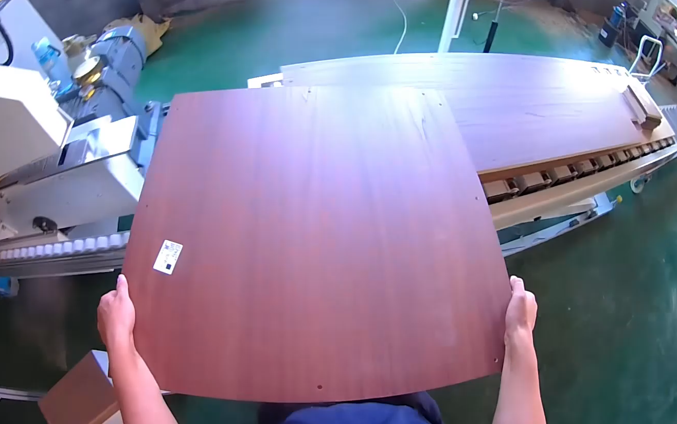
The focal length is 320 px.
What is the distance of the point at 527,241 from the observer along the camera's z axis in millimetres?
1581

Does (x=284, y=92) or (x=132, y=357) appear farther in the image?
(x=284, y=92)

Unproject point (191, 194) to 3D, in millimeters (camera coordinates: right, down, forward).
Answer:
(-293, -31, 583)

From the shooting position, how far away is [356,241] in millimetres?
560

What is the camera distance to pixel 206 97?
0.721 metres

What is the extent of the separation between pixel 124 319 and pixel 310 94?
648 mm

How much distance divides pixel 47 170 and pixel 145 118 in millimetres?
543

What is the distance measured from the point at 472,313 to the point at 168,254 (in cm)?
55.5

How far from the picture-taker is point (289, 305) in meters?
0.495

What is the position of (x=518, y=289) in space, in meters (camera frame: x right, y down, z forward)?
(0.312, 0.137, 0.469)

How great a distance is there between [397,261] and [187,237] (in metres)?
0.382

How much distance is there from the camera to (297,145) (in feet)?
2.175

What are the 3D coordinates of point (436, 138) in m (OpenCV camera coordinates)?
(0.234, -0.168, 0.708)

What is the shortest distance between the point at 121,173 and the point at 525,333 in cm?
106.8

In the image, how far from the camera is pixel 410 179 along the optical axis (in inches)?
25.20

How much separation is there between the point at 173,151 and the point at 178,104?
16.2 centimetres

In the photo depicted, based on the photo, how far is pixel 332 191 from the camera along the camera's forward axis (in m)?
0.610

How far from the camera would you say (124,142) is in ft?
3.176

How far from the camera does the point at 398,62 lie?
89.8 cm

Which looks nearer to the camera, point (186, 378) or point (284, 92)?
point (186, 378)
